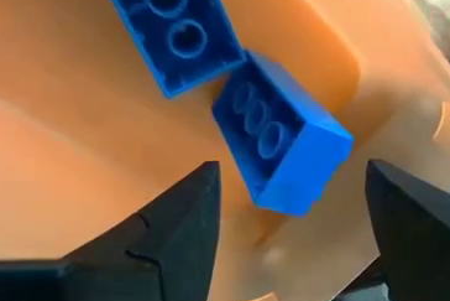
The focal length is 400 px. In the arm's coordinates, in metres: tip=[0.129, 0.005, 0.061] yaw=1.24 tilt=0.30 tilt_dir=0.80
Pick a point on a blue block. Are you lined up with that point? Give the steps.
Blue block: at (289, 143)
Going straight down, the gripper lands at: (272, 130)
Error right in the picture ~ 0.003 m
Error up in the picture ~ -0.001 m
Picture right, in the arm's axes = (cos(yaw), sin(yaw)) = (cos(1.24), sin(1.24)) = (0.325, 0.946)
Picture up, in the arm's axes = (-sin(yaw), cos(yaw)) = (-0.946, 0.325)
Move = error right * picture right + error up * picture up = 0.003 * (0.325, 0.946) + (-0.001) * (-0.946, 0.325) = (0.002, 0.003) m
Target = tip + move = (0.129, 0.005) + (0.002, 0.003) = (0.131, 0.008) m
Length of the move = sqrt(0.002**2 + 0.003**2) = 0.004 m
Lined up (within 0.02 m)? 0.004 < 0.02, so yes
